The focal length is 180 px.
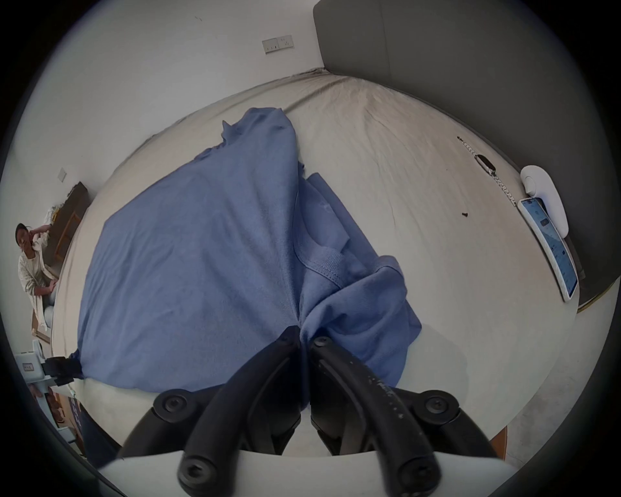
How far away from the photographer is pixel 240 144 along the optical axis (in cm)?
28.0

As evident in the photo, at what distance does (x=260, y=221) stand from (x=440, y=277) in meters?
0.175

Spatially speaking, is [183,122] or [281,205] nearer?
[281,205]

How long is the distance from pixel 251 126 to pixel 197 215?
0.225 m

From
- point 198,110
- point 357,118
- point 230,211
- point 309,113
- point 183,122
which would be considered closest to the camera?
point 230,211

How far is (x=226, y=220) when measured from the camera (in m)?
0.193

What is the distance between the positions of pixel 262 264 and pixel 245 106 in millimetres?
653

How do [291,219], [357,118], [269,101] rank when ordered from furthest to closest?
[269,101] → [357,118] → [291,219]

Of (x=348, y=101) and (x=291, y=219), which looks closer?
(x=291, y=219)

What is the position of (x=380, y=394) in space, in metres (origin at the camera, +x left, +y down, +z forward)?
(-0.025, 0.051, 0.048)

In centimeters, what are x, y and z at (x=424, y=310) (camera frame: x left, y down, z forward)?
(-9.1, 4.9, 12.4)

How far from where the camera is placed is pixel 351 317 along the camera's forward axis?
0.343ft

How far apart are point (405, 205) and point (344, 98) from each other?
1.331ft

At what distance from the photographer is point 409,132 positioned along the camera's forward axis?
0.803 feet

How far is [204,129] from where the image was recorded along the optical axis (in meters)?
0.462

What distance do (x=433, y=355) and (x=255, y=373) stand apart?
0.432ft

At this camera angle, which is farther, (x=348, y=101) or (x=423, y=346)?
(x=348, y=101)

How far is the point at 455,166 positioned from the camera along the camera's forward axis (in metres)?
0.192

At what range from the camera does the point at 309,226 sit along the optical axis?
0.172 meters

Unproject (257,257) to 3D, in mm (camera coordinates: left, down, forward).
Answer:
(49, 7, 162)

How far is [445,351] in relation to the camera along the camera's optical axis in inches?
4.14

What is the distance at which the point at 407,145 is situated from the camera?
225 mm

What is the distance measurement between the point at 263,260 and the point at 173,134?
37.82 inches
